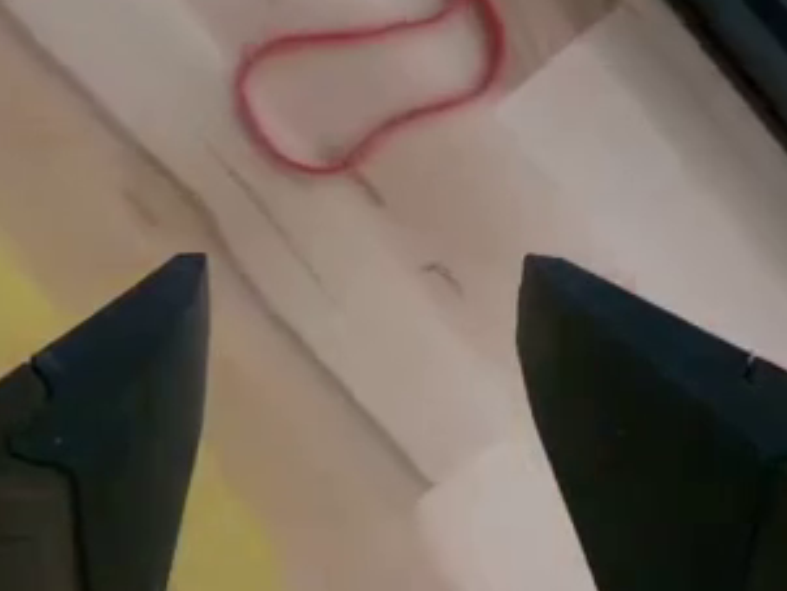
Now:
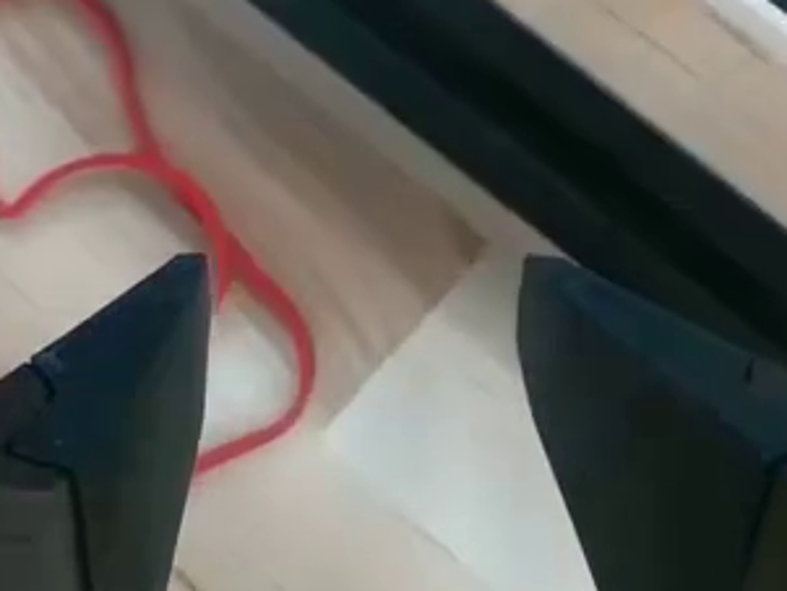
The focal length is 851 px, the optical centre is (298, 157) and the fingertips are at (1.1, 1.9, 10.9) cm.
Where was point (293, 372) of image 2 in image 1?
[483, 65]
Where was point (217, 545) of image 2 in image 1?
[408, 164]
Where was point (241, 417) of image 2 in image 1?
[441, 87]
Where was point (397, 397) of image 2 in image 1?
[552, 92]
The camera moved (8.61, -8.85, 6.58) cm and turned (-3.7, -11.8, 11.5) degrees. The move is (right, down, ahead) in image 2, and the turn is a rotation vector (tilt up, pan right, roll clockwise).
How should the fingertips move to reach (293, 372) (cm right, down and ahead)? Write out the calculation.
In image 1: (483, 65)
Lens distortion: small
Corrected for the turn = (483, 65) rotated by (3.7, 11.8, -11.5) degrees = (650, -56)
Parallax in y = -56 - 372 = -428 px
Pixels from centre = -56 - 157 = -213 px
Depth = (focal length * move down - pixels from centre * move ahead) / parallax = (851 * (-8.85) - (-213) * 6.58) / (-428) = (-7531.35 - (-1401.54)) / (-428) = -6129.81 / (-428) = 14.3 cm
Right of the camera = (x - centre x) * depth / focal length = (293 - 298) * 14.3 / 851 = -0.1 cm
Down from the camera = (y - centre y) * depth / focal length = (372 - 157) * 14.3 / 851 = 3.6 cm
Offset = (right, down, depth) - fingertips = (-0.1, 3.6, 14.3) - (1.1, 1.9, 10.9) = (-1.2, 1.7, 3.4) cm
If I closed now, would that point be between the fingertips? no
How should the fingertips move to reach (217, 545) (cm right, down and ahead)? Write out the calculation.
In image 1: (408, 164)
Lens distortion: small
Corrected for the turn = (408, 164) rotated by (3.7, 11.8, -11.5) degrees = (587, 67)
Parallax in y = 67 - 545 = -478 px
Pixels from centre = 67 - 157 = -90 px
Depth = (focal length * move down - pixels from centre * move ahead) / parallax = (851 * (-8.85) - (-90) * 6.58) / (-478) = (-7531.35 - (-592.2)) / (-478) = -6939.15 / (-478) = 14.5 cm
Right of the camera = (x - centre x) * depth / focal length = (217 - 298) * 14.5 / 851 = -1.4 cm
Down from the camera = (y - centre y) * depth / focal length = (545 - 157) * 14.5 / 851 = 6.6 cm
Offset = (right, down, depth) - fingertips = (-1.4, 6.6, 14.5) - (1.1, 1.9, 10.9) = (-2.5, 4.7, 3.6) cm
If I closed now, would that point be between the fingertips? no
